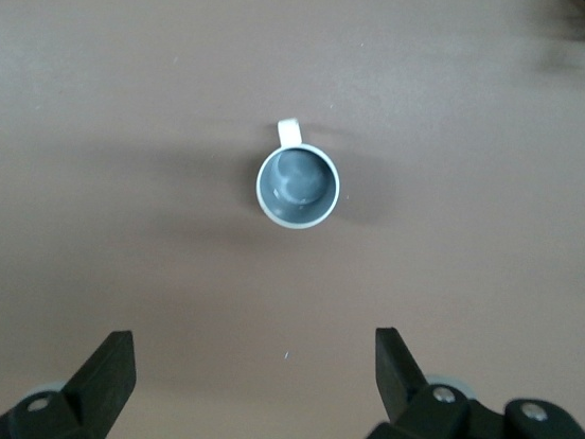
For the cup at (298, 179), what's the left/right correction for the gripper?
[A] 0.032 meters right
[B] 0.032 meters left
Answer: A
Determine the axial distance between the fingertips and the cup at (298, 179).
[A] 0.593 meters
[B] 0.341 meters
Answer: B
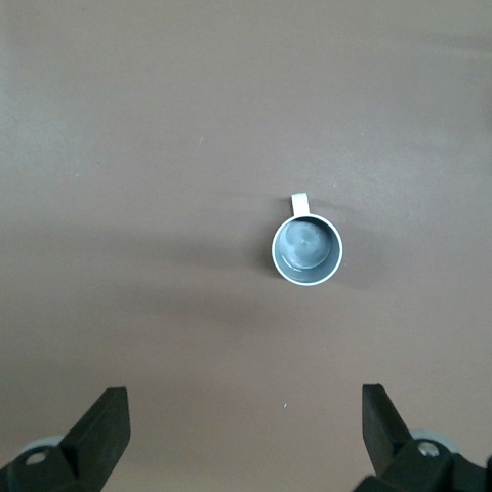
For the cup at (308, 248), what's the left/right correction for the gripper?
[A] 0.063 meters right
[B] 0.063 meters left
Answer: A
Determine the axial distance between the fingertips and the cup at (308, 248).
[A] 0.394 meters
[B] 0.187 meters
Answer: A
